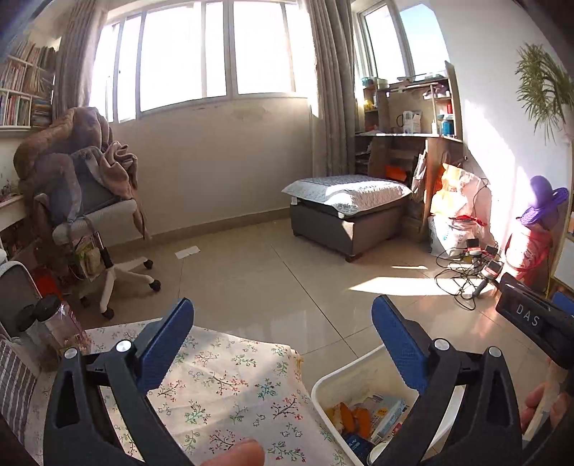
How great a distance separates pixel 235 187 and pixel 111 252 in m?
1.244

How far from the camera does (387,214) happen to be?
3.983ft

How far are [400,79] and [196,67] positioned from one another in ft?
5.508

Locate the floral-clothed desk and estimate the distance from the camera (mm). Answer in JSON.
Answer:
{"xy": [233, 387], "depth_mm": 306}

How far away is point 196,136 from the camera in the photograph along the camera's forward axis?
1.511 m

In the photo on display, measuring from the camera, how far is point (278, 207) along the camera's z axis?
6.363 feet

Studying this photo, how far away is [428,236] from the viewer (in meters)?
1.223

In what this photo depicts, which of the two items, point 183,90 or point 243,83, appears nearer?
point 183,90

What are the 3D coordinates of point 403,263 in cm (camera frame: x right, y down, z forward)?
(66.9, 14.3, 109.6)

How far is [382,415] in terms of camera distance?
0.328 metres

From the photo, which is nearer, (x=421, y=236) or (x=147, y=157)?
(x=421, y=236)

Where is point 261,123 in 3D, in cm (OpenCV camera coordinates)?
(-17.4, -92.9, 163.7)

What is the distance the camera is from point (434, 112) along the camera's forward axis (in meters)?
1.080

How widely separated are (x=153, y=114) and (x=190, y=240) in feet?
3.575

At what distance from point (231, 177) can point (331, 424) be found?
5.726 feet

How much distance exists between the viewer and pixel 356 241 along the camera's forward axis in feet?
3.693

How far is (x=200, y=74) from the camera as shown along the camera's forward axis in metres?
1.339

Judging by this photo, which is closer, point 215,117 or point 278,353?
point 278,353
